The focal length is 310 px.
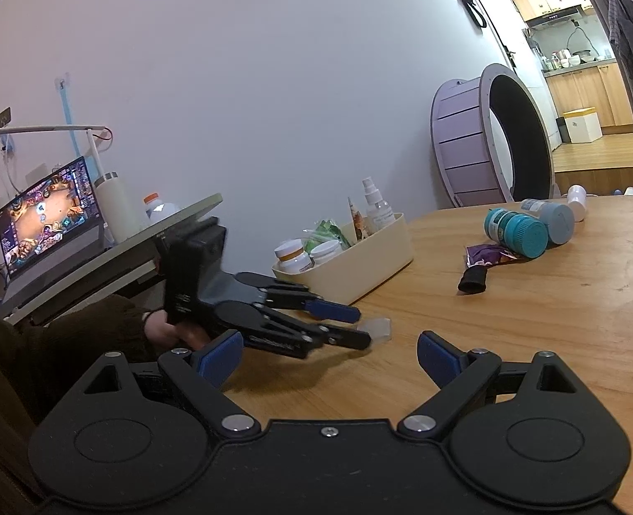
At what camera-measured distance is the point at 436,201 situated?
4.518 feet

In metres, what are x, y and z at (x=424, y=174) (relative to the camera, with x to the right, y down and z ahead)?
(0.499, -0.387, 1.338)

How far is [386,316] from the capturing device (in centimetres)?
34.3

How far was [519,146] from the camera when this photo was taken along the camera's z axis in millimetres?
1452

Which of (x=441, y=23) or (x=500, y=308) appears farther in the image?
(x=441, y=23)

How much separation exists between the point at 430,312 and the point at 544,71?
3.637 m

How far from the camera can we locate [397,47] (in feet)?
4.062

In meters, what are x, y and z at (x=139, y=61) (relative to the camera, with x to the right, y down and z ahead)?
(-0.602, -0.657, 0.762)

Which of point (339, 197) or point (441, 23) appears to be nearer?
point (339, 197)

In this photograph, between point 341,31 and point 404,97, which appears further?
point 404,97

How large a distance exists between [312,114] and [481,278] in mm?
965

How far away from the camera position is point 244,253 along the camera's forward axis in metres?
0.988

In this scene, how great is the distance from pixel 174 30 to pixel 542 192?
188.3 cm

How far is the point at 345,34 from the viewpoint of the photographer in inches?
43.48

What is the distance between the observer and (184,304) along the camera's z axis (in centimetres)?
25.3

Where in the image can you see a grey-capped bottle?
[549, 219]

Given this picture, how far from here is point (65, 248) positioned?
2.150 feet

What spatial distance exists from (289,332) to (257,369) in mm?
125

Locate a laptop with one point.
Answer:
[47,217]
